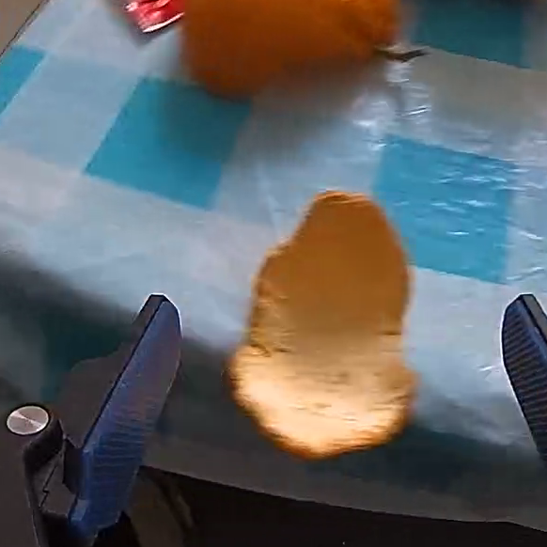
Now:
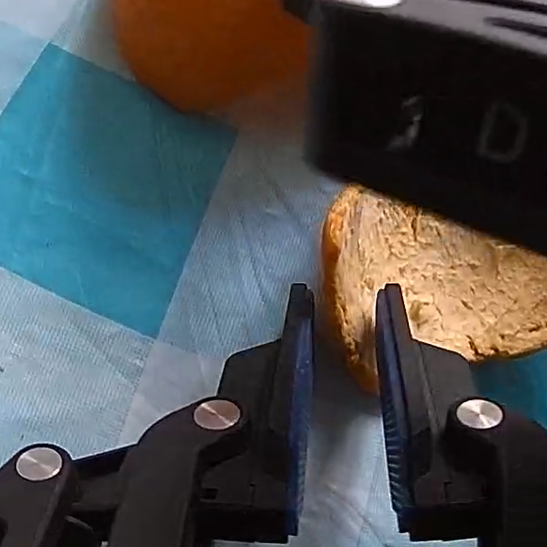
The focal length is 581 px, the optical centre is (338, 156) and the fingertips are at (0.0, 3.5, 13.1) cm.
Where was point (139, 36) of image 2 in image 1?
[190, 58]
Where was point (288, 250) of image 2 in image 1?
[285, 161]
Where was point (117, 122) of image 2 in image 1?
[185, 107]
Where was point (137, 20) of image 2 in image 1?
[187, 50]
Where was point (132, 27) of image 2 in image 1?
[186, 55]
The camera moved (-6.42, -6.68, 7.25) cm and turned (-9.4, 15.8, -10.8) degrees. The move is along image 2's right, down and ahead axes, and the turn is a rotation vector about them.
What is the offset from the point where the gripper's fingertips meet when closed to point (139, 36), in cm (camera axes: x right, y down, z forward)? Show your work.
Match in image 1: (190, 58)
Lens distortion: large, but it has little effect on this depth
With the camera's turn undone = (190, 58) rotated by (9.4, -15.8, 10.8) degrees = (25, -110)
Disparity in y = -110 - 36 = -146 px
Pixels from centre = -110 - 156 = -266 px
Depth = (focal length * move down - pixels from centre * move ahead) / disparity = (581 * (-6.68) - (-266) * 7.25) / (-146) = (-3881.08 - (-1928.5)) / (-146) = -1952.58 / (-146) = 13.4 cm
Right of the camera ~ -4.9 cm
Down from the camera ~ -2.9 cm
Offset = (right, down, depth) - fingertips = (-4.9, -2.9, 13.4) - (0.0, 3.5, 13.1) = (-4.9, -6.4, 0.3) cm
Between the fingers? no
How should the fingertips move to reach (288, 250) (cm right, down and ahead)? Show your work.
Match in image 1: (285, 161)
Lens distortion: small
With the camera's turn undone = (285, 161) rotated by (9.4, -15.8, 10.8) degrees = (123, 35)
Disparity in y = 35 - 250 = -215 px
Pixels from centre = 35 - 156 = -121 px
Depth = (focal length * move down - pixels from centre * move ahead) / disparity = (581 * (-6.68) - (-121) * 7.25) / (-215) = (-3881.08 - (-877.25)) / (-215) = -3003.83 / (-215) = 14.0 cm
Right of the camera = (x - centre x) * depth / focal length = (288 - 338) * 14.0 / 581 = -1.2 cm
Down from the camera = (y - centre y) * depth / focal length = (250 - 156) * 14.0 / 581 = 2.3 cm
Offset = (right, down, depth) - fingertips = (-1.2, 2.3, 14.0) - (0.0, 3.5, 13.1) = (-1.2, -1.2, 0.9) cm
Between the fingers? maybe
